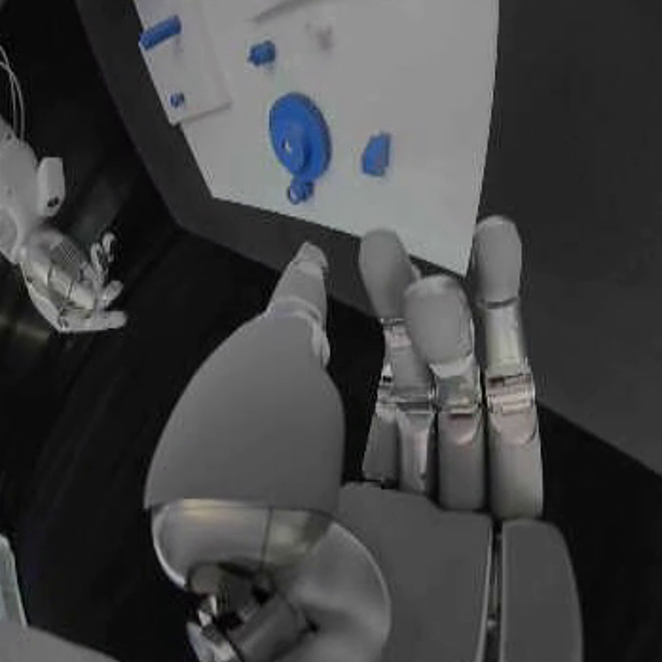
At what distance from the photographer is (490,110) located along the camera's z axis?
104 millimetres

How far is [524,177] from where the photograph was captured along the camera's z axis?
0.114 meters

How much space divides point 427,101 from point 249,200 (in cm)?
25.5

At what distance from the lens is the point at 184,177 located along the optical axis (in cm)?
40.0

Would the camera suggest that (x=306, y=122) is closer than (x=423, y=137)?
No

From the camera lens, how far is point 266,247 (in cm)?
39.1

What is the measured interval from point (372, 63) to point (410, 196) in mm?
82

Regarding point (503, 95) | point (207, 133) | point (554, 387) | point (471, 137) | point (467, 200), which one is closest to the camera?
point (503, 95)

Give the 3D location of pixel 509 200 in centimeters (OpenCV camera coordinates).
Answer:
(11.1, -6.8, 13.0)

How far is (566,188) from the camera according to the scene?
0.324ft

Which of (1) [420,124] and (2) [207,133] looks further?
(2) [207,133]

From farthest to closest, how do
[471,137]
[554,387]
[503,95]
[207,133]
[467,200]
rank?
[207,133]
[554,387]
[467,200]
[471,137]
[503,95]

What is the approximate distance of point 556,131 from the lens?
8.6 cm

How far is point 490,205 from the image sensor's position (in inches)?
5.60

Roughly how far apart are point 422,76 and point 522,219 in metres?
0.095

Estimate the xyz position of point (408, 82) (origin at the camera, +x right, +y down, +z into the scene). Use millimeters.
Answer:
(43, -118, 120)

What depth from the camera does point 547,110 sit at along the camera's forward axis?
0.083 metres

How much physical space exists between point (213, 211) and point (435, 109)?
41.0cm

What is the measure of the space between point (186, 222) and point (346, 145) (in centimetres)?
52.5

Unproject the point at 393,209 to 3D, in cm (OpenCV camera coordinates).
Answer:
(5.0, -8.0, 19.7)

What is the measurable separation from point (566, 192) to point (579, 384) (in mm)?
156

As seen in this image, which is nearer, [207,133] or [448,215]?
[448,215]

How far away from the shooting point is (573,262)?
0.119 m
